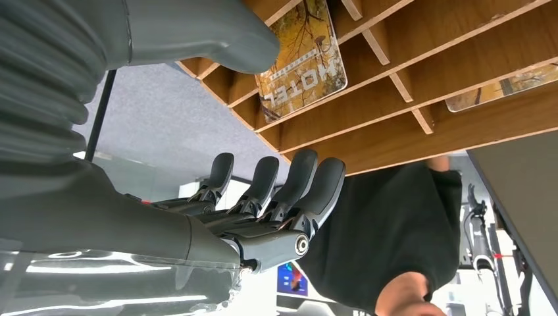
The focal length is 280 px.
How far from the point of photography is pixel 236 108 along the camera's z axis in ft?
0.567

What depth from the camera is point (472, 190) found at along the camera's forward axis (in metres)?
1.796

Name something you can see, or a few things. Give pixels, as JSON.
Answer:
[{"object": "card", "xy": [303, 52]}]

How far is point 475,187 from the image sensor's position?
180.4 centimetres

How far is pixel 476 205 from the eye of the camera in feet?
5.742

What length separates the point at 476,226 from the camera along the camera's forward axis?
1.687 m
